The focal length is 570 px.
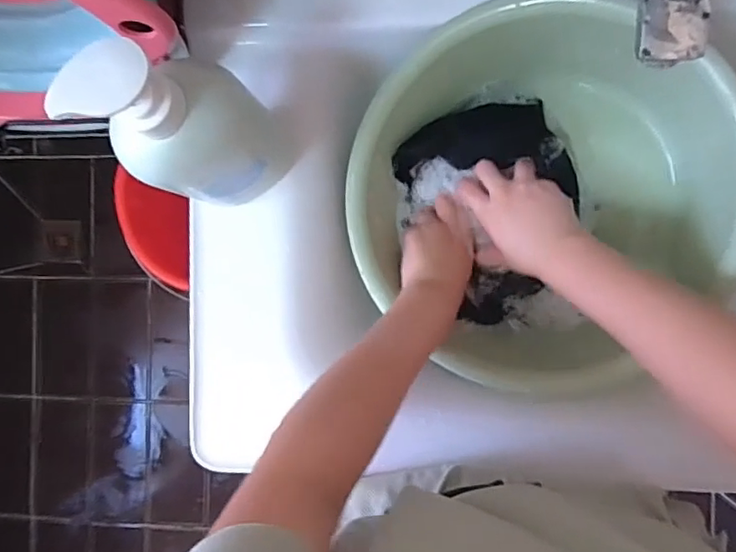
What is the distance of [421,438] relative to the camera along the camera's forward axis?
471 millimetres

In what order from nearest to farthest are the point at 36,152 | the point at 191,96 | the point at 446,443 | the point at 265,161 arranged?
the point at 191,96 < the point at 265,161 < the point at 446,443 < the point at 36,152

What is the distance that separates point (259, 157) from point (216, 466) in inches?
10.93

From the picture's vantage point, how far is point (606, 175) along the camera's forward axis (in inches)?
21.00

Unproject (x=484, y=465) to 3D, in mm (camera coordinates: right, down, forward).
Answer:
(90, 146, 439)

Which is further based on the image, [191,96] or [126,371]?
[126,371]

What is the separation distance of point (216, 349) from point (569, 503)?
0.315 m

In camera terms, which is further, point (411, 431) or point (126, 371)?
point (126, 371)

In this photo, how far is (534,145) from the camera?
0.529 m

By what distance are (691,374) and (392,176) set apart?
11.93 inches

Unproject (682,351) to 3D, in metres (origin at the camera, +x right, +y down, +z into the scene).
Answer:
(0.197, 0.047, 0.356)

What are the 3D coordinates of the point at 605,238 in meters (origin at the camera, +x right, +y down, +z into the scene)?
(0.225, -0.035, 0.537)

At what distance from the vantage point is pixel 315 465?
0.361m

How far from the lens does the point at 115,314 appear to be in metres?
1.472

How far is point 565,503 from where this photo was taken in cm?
33.8

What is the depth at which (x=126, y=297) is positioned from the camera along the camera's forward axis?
1.474 meters

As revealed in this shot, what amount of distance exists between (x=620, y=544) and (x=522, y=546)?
0.049 metres

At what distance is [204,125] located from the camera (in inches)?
13.46

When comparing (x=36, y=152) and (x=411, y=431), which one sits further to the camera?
(x=36, y=152)

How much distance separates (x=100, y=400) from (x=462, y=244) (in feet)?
4.195

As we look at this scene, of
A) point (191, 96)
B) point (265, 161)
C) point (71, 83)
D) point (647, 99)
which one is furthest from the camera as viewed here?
point (647, 99)

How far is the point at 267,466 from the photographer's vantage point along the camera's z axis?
13.54 inches

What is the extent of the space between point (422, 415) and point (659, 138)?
1.069 ft
